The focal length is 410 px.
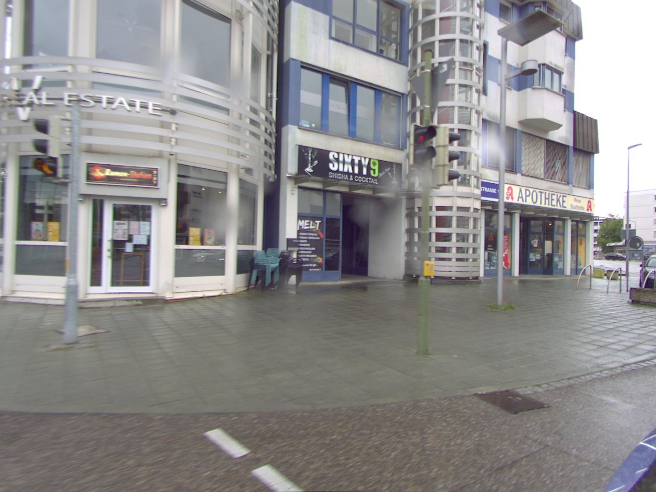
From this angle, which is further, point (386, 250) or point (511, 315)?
point (386, 250)

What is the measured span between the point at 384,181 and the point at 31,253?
10747mm

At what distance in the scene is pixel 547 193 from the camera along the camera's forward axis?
2074 centimetres

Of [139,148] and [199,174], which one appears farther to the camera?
[199,174]

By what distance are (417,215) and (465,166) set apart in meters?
2.97

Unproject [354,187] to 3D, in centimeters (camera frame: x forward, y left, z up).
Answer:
(1401, -90, 196)

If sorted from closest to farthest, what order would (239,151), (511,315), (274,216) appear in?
(511,315), (239,151), (274,216)

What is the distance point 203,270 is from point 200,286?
1.29 feet

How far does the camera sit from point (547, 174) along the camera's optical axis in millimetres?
21315

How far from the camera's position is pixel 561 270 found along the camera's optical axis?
72.8 feet

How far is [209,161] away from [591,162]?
2296cm

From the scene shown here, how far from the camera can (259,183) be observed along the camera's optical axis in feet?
41.6

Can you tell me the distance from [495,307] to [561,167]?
1649cm

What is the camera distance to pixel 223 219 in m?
10.9

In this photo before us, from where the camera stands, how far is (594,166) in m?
23.8

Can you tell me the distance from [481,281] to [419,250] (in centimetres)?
394

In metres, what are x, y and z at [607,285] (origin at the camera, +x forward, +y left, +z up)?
(16.89, -11.54, -1.55)

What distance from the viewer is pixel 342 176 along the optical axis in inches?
548

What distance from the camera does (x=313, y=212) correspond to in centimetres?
1367

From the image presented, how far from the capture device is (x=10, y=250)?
9.29 metres

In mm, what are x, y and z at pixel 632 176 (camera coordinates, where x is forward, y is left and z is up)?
(26304, -19598, 4343)

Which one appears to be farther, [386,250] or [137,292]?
[386,250]

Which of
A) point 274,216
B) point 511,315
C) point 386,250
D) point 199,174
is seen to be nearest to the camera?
point 511,315
